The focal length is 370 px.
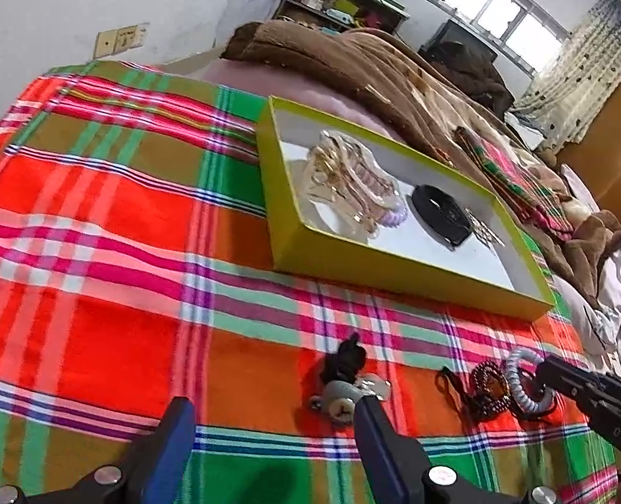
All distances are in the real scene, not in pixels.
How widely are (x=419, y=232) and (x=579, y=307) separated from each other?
0.549 metres

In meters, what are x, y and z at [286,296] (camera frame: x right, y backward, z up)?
(-0.012, -0.179, -0.022)

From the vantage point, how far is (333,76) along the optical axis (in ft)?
1.497

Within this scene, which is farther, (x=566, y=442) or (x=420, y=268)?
(x=566, y=442)

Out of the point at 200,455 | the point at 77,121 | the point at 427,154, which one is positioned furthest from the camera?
the point at 427,154

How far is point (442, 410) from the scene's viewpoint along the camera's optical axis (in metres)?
0.182

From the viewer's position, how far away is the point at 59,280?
4.80 inches

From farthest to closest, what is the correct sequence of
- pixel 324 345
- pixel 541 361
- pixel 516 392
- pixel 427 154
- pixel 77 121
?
pixel 427 154
pixel 541 361
pixel 516 392
pixel 77 121
pixel 324 345

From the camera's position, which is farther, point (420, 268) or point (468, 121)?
point (468, 121)

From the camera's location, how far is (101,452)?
9.4 centimetres

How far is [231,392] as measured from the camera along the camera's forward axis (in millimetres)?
133

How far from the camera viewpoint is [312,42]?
477 mm

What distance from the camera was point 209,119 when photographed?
0.262 m

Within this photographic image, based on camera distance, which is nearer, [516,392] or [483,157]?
[516,392]

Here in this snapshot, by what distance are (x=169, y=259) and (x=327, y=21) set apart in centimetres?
234.0

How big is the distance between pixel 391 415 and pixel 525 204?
2.157 feet

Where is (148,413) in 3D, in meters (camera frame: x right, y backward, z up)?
(-0.058, -0.112, -0.057)

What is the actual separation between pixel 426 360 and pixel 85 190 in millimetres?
209

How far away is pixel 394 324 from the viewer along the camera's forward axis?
0.668 feet

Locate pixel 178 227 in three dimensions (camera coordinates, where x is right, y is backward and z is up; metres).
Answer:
(-0.066, -0.176, 0.014)

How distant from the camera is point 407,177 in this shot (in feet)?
1.123

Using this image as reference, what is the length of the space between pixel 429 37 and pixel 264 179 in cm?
258.4

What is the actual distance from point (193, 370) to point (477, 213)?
1.188 ft
